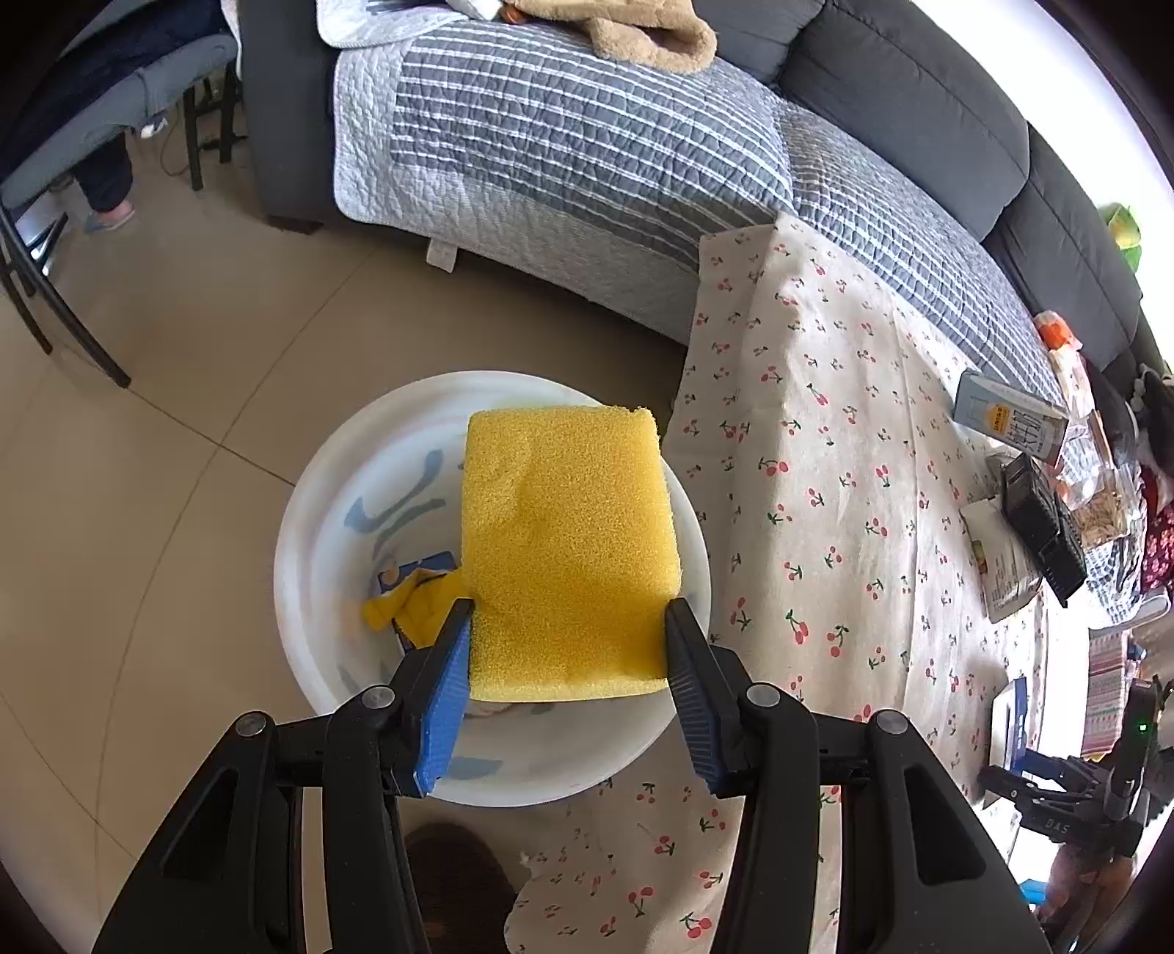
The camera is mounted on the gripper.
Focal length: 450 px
Which is the closer of the two, the yellow wrapper or the striped quilt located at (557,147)? -> the yellow wrapper
I want to know how far the white plastic basin is from the camera. -> 17.3 cm
Could you tell me whether the yellow sponge would fit into a gap 10 cm wide? -> yes
